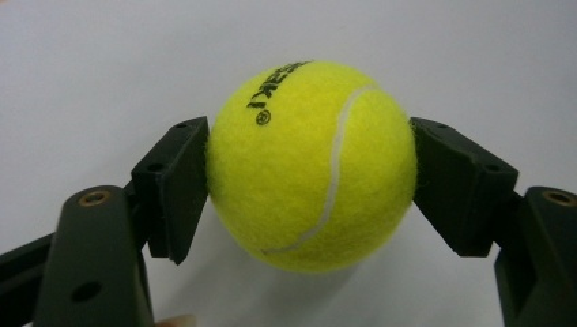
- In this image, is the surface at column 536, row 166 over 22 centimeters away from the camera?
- No.
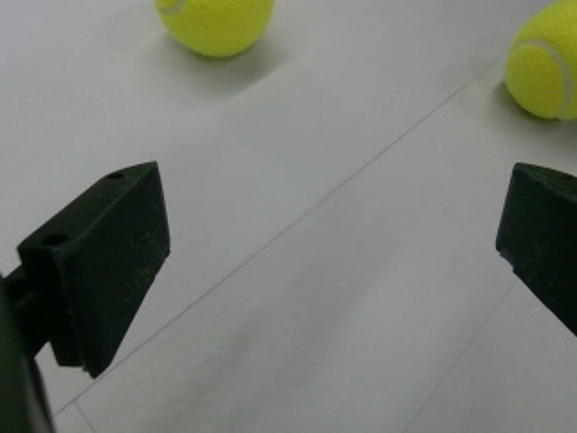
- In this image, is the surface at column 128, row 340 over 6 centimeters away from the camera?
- Yes.
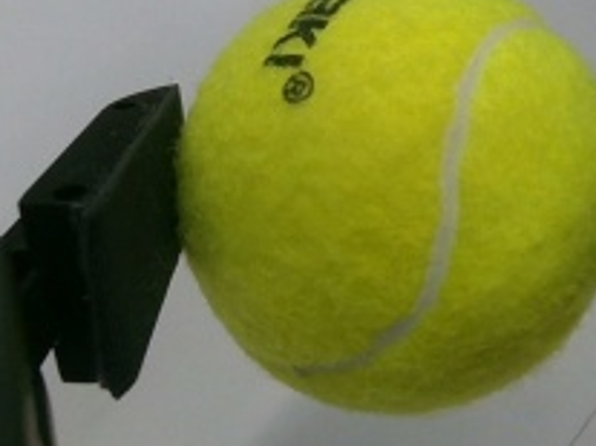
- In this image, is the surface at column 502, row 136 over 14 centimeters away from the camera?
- No.
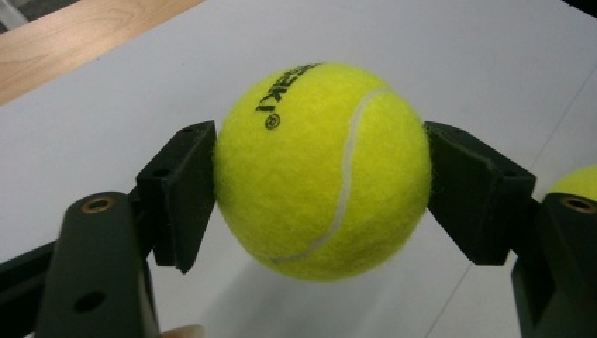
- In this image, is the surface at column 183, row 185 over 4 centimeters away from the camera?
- Yes.
